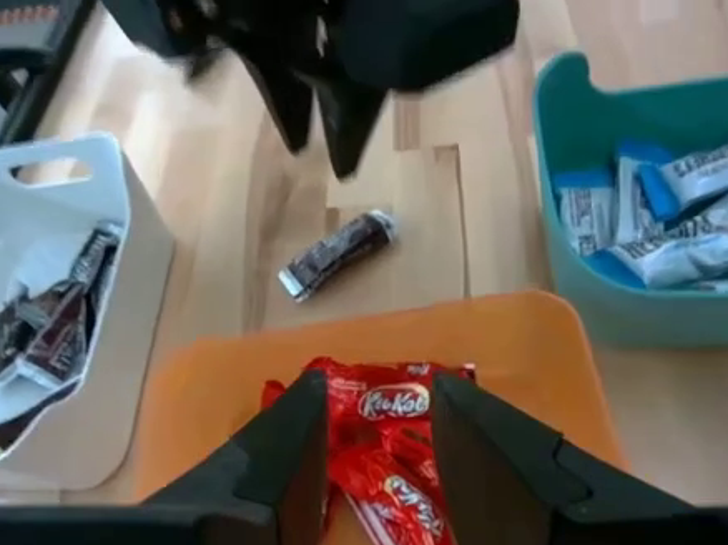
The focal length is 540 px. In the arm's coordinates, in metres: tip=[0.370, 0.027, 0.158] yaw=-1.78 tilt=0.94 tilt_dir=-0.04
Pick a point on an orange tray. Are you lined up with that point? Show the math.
Orange tray: pixel (512, 333)
Where the gripper would land if lowered straight down: (430, 521)
Gap right in the picture ~ 0.045 m
Gap up in the picture ~ 0.074 m
Picture right, in the arm's axes = (cos(yaw), sin(yaw)) = (cos(-1.78), sin(-1.78)) = (-0.208, -0.978)
Picture up, in the arm's axes = (-sin(yaw), cos(yaw)) = (0.978, -0.208)
Move = gap right * picture right + gap up * picture up = 0.045 * (-0.208, -0.978) + 0.074 * (0.978, -0.208) = (0.063, -0.059) m
Target = tip + move = (0.370, 0.027) + (0.063, -0.059) = (0.433, -0.032) m
Length of the move = sqrt(0.063**2 + (-0.059)**2) = 0.086 m
Lined up (within 0.02 m)? 0.086 >= 0.02, so no
